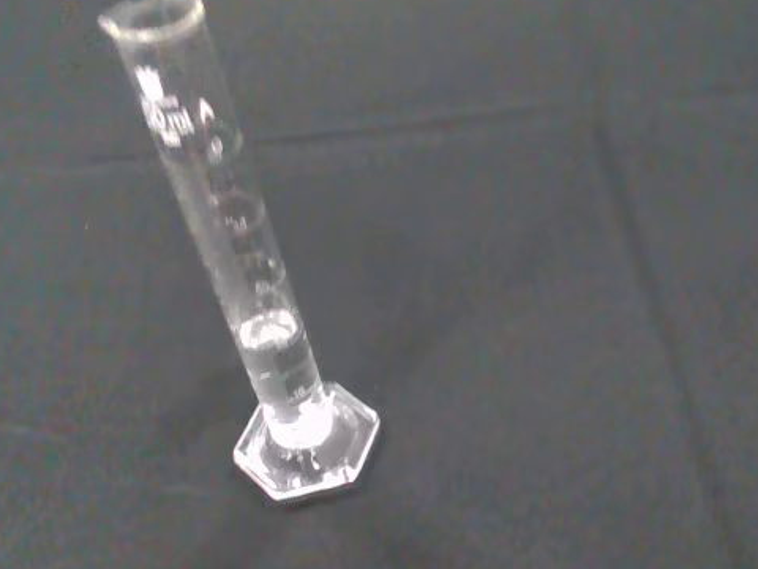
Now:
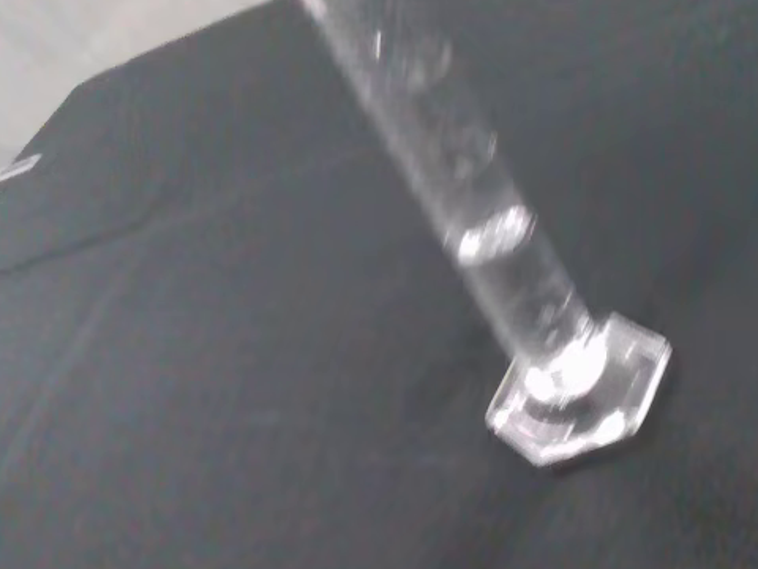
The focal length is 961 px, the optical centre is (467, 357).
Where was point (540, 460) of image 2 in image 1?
[277, 497]
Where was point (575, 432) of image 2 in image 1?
[306, 476]
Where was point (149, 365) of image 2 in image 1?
out of view
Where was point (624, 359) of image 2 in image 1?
[346, 419]
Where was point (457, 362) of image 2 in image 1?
[207, 401]
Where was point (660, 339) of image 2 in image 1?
[374, 411]
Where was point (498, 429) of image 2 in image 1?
[243, 465]
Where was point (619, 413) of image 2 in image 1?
[341, 464]
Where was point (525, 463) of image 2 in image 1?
[264, 498]
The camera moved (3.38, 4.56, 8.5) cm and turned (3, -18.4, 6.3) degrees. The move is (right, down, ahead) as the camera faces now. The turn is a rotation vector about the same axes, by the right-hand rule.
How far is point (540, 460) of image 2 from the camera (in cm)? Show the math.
Match in image 1: (277, 497)
Lens distortion: small
Corrected for the turn = (277, 497) rotated by (-3, 18.4, -6.3) degrees = (607, 551)
Parallax in y = 551 - 460 = 91 px
Pixels from centre = 551 - 357 = 194 px
Depth = (focal length · move down - pixels from centre · move ahead) / parallax = (961 · 4.56 - 194 · 8.5) / 91 = (4382.16 - 1649) / 91 = 2733.16 / 91 = 30.0 cm
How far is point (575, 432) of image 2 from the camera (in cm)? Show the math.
Match in image 1: (306, 476)
Lens distortion: small
Corrected for the turn = (306, 476) rotated by (-3, 18.4, -6.3) degrees = (634, 528)
Parallax in y = 528 - 432 = 96 px
Pixels from centre = 528 - 357 = 171 px
Depth = (focal length · move down - pixels from centre · move ahead) / parallax = (961 · 4.56 - 171 · 8.5) / 96 = (4382.16 - 1453.5) / 96 = 2928.66 / 96 = 30.5 cm
